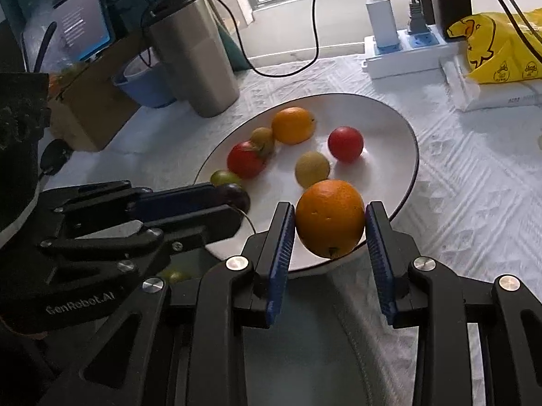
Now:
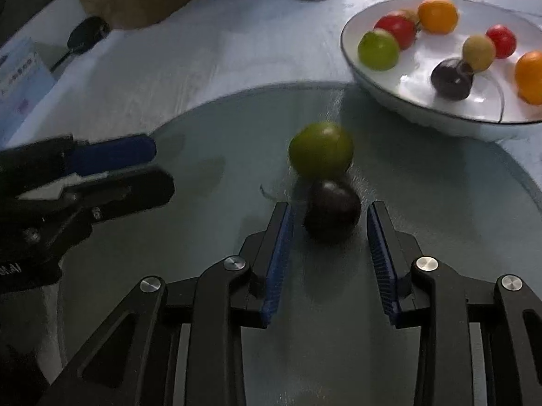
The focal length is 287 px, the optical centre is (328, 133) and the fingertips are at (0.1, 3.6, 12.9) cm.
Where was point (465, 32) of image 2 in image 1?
[323, 133]
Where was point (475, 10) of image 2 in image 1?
[336, 103]
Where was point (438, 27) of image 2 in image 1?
[294, 138]
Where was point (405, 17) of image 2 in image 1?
[248, 148]
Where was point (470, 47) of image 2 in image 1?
[298, 170]
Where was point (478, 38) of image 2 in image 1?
[305, 159]
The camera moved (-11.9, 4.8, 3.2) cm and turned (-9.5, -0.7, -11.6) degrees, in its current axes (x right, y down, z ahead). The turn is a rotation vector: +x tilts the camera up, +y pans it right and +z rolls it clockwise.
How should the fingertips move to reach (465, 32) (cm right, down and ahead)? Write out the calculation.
Match in image 1: (323, 133)
Lens distortion: too large to triangulate
Estimated depth ≈ 22.7 cm
Right of the camera ≈ 12.3 cm
Down from the camera ≈ -9.2 cm
Offset = (right, down, depth) − fingertips = (12.3, -9.2, 22.7) − (0.1, 3.6, 12.9) = (12.2, -12.8, 9.8) cm
Between the fingers? no
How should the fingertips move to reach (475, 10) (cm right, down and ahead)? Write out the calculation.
Match in image 1: (336, 103)
Lens distortion: too large to triangulate
Estimated depth ≈ 22.5 cm
Right of the camera ≈ 13.8 cm
Down from the camera ≈ -11.5 cm
Offset = (right, down, depth) − fingertips = (13.8, -11.5, 22.5) − (0.1, 3.6, 12.9) = (13.7, -15.1, 9.6) cm
Between the fingers? no
